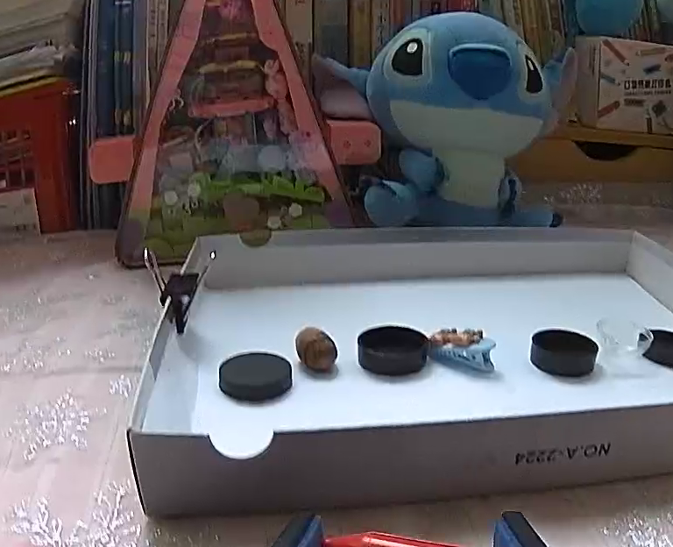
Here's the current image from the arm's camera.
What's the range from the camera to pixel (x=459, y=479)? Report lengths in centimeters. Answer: Roughly 21.1 centimeters.
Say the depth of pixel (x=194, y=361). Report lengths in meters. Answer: 0.310 meters.
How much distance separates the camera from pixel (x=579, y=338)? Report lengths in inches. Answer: Its depth is about 12.4 inches.
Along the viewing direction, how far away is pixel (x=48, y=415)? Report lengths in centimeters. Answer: I'd say 27.0 centimeters.
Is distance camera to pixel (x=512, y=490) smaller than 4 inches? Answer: No.
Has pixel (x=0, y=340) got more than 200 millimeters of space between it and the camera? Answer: Yes.
